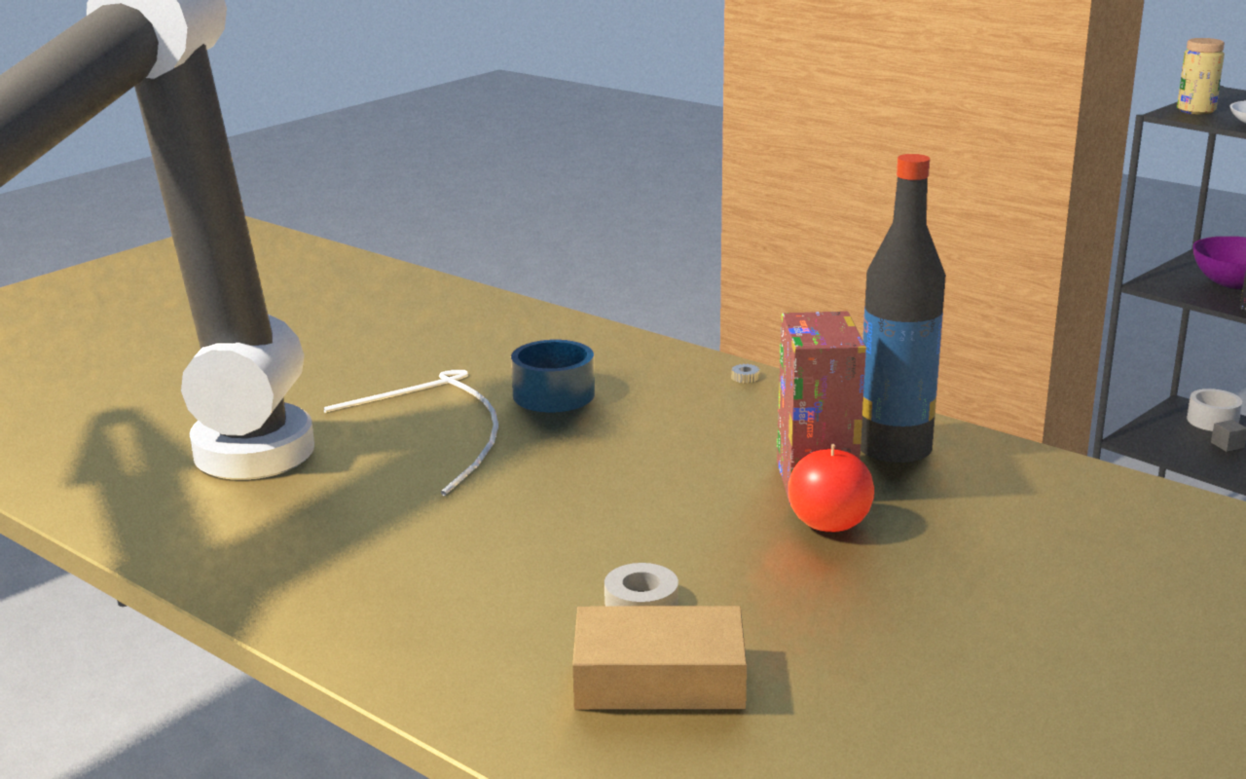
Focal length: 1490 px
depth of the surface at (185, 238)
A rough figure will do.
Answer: around 140 centimetres
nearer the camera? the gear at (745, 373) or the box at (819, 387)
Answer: the box
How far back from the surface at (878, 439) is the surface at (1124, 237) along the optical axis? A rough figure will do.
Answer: around 118 centimetres
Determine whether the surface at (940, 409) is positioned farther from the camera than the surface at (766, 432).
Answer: yes
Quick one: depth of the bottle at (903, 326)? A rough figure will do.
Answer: around 143 centimetres
